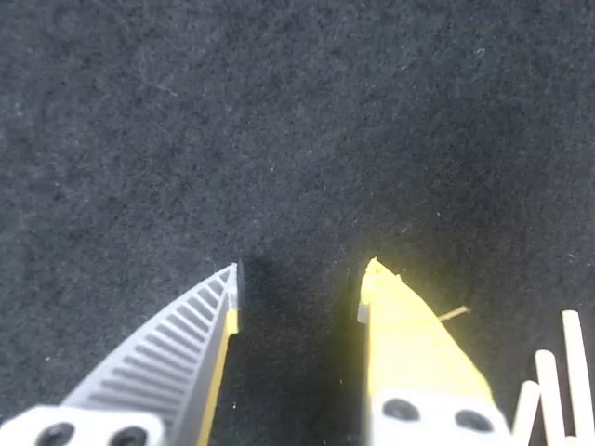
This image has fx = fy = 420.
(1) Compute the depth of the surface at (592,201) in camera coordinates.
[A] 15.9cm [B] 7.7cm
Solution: A
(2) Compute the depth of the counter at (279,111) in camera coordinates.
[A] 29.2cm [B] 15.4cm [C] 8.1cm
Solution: B
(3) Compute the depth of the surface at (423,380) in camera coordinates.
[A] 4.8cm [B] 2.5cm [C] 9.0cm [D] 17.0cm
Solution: C
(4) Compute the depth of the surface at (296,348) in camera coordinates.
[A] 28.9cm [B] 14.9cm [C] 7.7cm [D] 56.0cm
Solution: B
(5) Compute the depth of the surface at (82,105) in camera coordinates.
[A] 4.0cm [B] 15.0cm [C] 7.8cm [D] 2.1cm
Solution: B
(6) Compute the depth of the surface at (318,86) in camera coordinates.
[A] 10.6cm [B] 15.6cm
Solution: B
